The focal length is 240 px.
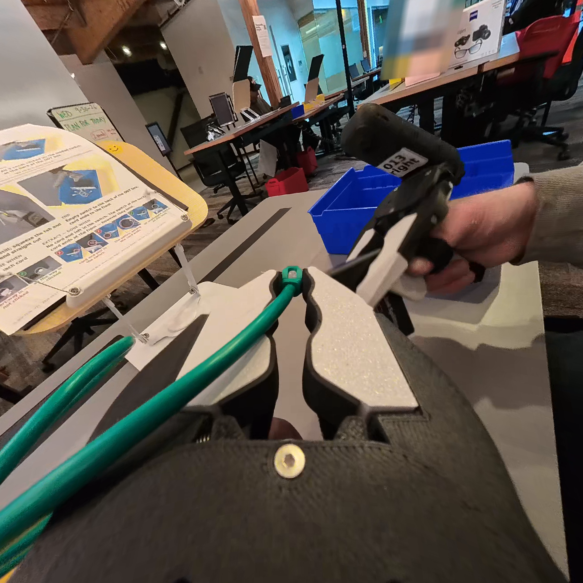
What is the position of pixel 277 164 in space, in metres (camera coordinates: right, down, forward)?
(-0.223, -1.969, 3.780)

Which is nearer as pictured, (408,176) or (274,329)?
(274,329)

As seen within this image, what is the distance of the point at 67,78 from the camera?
11.205 feet

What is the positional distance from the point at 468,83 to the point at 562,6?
152.4 centimetres

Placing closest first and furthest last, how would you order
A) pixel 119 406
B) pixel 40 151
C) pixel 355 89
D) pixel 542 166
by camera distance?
pixel 119 406 → pixel 40 151 → pixel 542 166 → pixel 355 89

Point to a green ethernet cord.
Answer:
[207, 369]

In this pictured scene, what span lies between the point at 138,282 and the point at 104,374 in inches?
97.14

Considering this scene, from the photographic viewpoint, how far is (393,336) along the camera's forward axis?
0.274ft

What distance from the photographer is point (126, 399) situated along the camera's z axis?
64mm

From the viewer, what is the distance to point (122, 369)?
453mm

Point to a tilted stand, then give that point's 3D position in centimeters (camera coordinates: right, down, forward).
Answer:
(79, 220), at (-32.0, -10.6, 36.8)

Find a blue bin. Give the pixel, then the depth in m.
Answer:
(343, 217), 0.421 m

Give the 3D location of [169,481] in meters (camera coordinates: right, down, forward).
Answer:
(-0.023, 0.036, 0.046)

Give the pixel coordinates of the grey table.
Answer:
(473, 394)

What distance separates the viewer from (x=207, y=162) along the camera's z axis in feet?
9.75

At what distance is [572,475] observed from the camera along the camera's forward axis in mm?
193

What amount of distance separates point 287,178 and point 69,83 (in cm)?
354.4

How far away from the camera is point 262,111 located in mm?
2776

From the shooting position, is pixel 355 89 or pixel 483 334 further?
pixel 355 89

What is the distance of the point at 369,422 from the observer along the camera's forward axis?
0.06 metres

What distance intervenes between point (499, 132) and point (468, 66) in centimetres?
145.4
